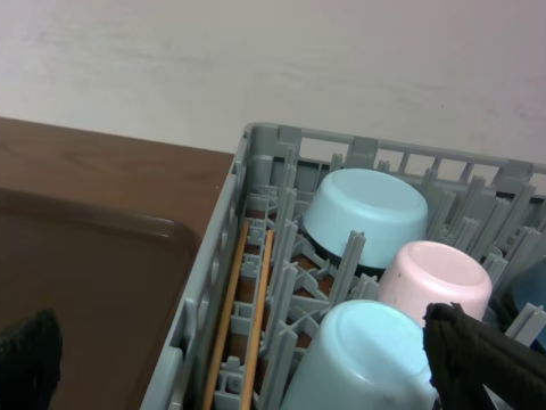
Depth to pixel (337,333), please. Roughly is fine.
Answer: 7 in.
Depth to pixel (438,325), please. Roughly is fine.
Answer: 4 in.
Depth to pixel (127,152), please. Roughly is fine.
Answer: 22 in.
